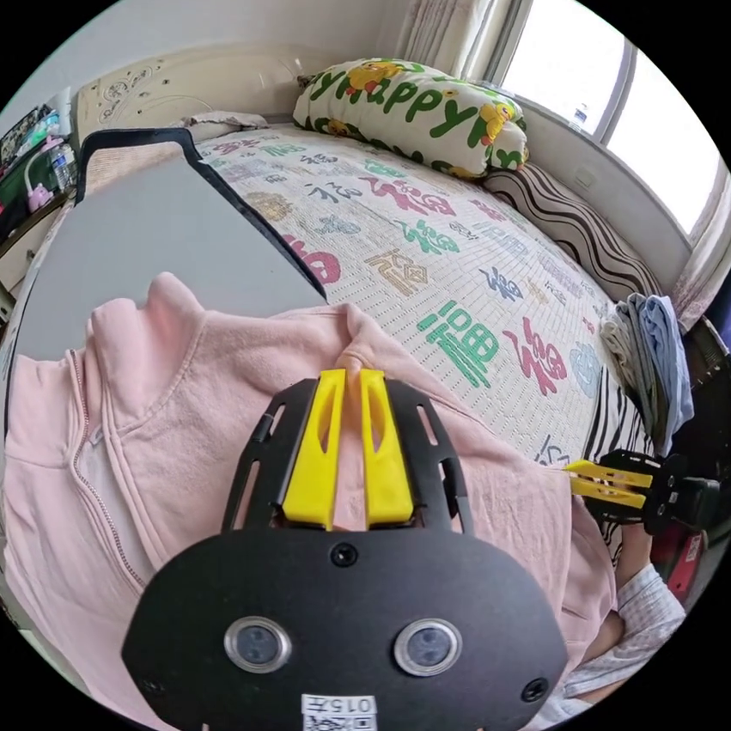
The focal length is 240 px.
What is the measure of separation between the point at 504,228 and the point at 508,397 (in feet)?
1.886

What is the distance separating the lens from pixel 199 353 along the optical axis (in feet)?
0.532

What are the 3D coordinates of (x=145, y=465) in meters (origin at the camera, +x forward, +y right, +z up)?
(0.116, -0.152, -0.070)

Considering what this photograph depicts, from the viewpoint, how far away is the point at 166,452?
5.02 inches

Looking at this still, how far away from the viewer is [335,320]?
0.214 metres

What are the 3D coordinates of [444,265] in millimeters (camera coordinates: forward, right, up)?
(351, 125, 155)

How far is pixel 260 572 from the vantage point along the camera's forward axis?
39 mm

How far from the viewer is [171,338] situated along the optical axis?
160 millimetres

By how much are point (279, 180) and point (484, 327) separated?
1.714 feet

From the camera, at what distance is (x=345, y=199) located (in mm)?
410

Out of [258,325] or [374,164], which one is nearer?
[258,325]

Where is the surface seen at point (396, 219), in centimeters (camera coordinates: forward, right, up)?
(39.9, 6.0, 26.9)

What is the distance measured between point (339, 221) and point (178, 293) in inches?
11.26

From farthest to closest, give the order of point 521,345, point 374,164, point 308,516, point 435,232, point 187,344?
point 374,164 → point 435,232 → point 521,345 → point 187,344 → point 308,516

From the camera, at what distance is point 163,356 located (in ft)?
0.507

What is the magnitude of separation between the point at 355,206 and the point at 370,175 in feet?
0.798

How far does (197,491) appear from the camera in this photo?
0.406 ft

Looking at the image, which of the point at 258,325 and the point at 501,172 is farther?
the point at 501,172

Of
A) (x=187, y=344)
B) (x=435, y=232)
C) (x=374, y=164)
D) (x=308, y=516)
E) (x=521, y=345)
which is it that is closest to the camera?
(x=308, y=516)

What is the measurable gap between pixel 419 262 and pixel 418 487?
33.8 centimetres

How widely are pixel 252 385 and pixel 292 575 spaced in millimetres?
150

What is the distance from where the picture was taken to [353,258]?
313 mm
